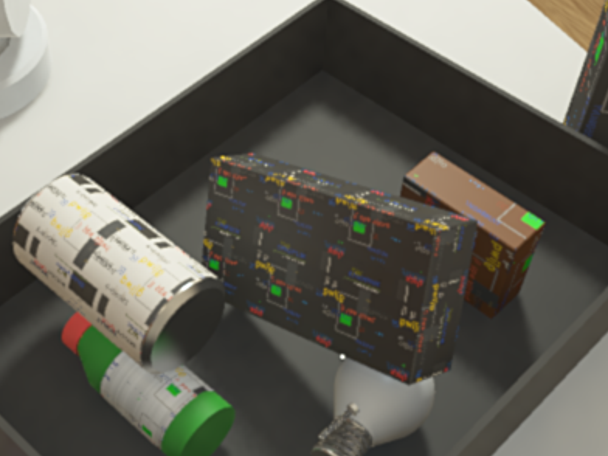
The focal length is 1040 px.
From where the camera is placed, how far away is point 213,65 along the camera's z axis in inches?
33.05

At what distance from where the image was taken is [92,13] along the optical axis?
34.48 inches

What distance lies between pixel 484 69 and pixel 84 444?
1.457 feet

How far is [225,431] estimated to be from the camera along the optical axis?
0.610m

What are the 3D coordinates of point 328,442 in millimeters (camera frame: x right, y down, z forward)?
(13, 120, 582)

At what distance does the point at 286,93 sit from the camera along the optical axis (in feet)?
2.668

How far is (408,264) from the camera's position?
21.44 inches

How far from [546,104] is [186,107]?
0.287m

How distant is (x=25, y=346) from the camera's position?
2.145 feet

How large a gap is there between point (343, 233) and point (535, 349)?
179 mm

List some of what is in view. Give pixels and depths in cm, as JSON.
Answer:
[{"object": "box", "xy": [340, 262], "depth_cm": 57.5}, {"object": "bottle", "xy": [154, 397], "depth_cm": 58.6}]

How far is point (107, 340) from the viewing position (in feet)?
1.993

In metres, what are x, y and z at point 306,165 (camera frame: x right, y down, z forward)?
(0.001, -0.046, 0.770)

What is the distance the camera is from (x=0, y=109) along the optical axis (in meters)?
0.778
